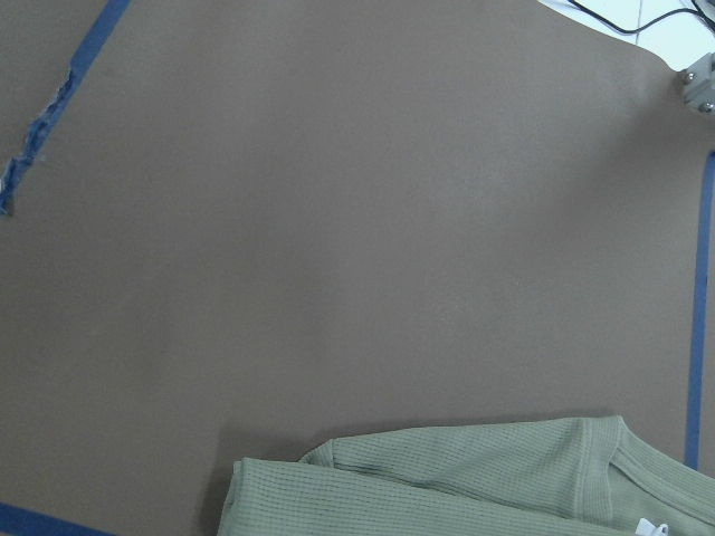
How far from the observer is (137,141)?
0.871 ft

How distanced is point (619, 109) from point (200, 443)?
34.7 centimetres

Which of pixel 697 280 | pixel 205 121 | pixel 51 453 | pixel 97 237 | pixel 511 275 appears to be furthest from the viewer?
pixel 697 280

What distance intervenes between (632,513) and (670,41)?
521 mm

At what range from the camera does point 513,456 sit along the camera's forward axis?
0.274 m

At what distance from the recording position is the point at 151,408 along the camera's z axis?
0.233m

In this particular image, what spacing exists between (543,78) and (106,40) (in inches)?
10.75

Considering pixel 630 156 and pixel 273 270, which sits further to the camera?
pixel 630 156

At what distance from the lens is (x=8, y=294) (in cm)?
23.0

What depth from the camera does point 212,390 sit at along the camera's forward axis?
0.243 m

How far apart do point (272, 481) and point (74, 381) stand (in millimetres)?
98

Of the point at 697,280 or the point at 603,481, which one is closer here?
the point at 603,481

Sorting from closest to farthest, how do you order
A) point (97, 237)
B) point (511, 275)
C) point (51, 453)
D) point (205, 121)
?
point (51, 453)
point (97, 237)
point (205, 121)
point (511, 275)

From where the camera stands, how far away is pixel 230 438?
239 millimetres

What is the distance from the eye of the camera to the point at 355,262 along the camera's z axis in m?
0.280

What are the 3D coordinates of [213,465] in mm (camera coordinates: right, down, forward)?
(-65, 88, 234)

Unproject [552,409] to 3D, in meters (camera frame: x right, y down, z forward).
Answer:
(0.108, 0.077, 0.288)

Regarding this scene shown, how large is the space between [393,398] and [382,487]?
4.3 centimetres

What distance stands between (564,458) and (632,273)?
0.424 feet

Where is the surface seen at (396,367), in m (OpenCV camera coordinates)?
(0.020, 0.050, 0.270)

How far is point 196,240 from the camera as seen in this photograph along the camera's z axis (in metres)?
0.260

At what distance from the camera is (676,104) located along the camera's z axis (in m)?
0.386

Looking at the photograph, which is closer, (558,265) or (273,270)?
(273,270)
